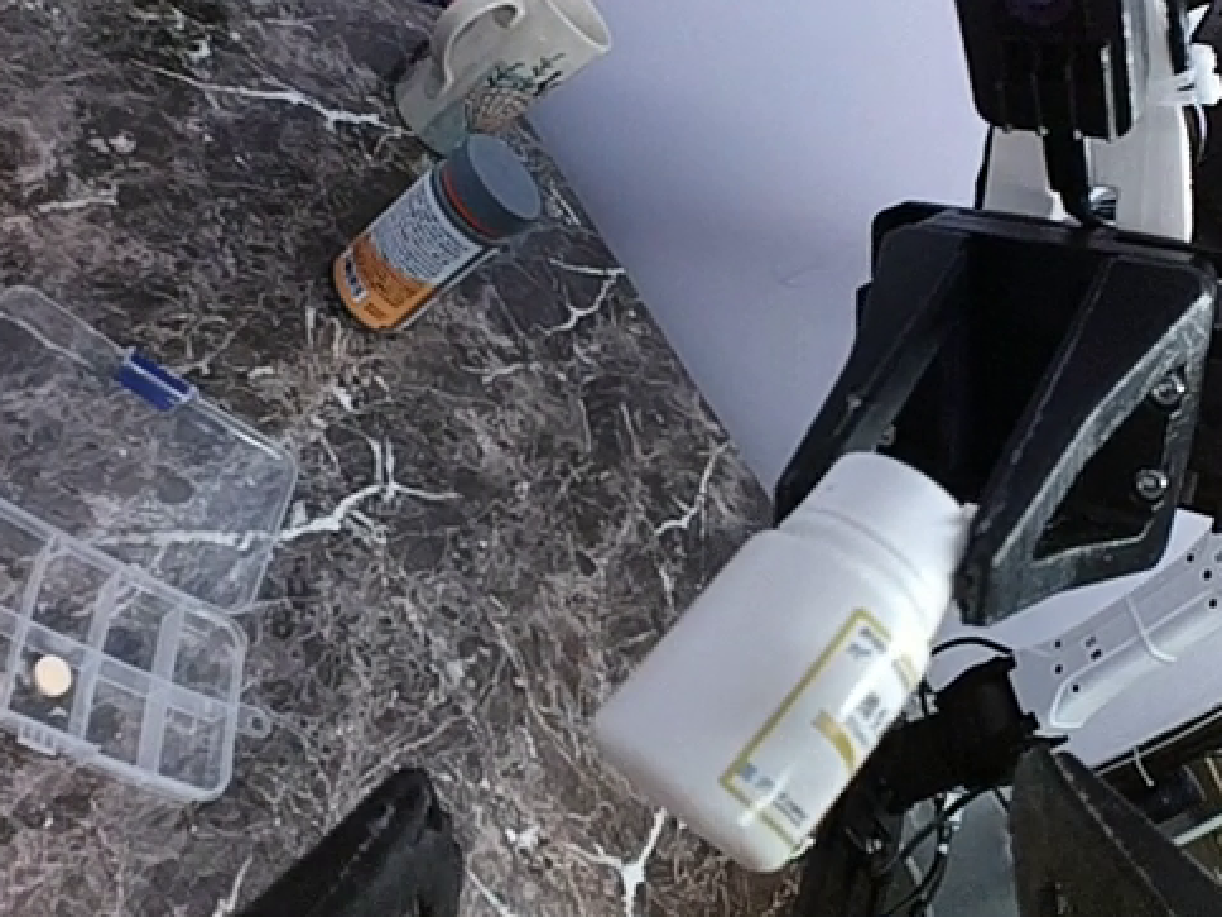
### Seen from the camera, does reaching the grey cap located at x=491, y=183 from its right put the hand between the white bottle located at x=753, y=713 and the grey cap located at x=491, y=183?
yes

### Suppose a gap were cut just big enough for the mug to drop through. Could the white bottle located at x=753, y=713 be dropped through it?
yes

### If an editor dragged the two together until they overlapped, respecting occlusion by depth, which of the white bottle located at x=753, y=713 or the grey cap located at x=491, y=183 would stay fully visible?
the white bottle

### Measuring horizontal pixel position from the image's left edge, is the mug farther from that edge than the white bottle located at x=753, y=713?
no

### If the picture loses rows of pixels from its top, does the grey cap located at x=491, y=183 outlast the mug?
yes

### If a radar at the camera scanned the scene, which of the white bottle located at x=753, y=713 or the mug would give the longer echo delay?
the mug

